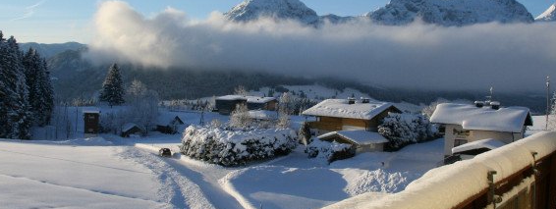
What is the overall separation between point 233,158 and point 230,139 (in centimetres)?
128

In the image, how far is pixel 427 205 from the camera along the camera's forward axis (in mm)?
2122

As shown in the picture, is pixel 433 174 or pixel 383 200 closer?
pixel 383 200

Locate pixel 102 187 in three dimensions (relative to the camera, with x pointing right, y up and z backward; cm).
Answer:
(-758, -361, -2220)

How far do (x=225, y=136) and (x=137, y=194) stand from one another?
12.4 metres

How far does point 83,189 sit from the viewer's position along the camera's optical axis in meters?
21.3

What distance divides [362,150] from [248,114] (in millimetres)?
21975

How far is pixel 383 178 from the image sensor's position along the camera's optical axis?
24184mm

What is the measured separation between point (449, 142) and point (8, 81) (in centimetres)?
4138

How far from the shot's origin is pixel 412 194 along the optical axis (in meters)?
2.16

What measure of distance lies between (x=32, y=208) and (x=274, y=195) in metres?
9.78

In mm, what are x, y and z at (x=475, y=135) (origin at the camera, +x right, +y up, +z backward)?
(12685, -2017, -31302)

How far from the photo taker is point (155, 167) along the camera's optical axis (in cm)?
3014

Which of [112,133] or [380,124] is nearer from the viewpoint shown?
[380,124]

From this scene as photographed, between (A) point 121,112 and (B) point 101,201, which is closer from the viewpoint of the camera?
(B) point 101,201

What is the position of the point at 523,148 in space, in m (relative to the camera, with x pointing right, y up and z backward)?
(1.89, -0.34, -3.74)

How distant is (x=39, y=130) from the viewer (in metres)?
59.8

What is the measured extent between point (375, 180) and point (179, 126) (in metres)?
48.8

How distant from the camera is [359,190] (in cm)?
2320

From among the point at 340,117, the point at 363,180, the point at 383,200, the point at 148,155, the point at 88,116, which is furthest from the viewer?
the point at 88,116

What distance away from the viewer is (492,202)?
112 inches

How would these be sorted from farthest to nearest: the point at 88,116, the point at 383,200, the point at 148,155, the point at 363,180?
the point at 88,116, the point at 148,155, the point at 363,180, the point at 383,200

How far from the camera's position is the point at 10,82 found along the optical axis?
5000 cm
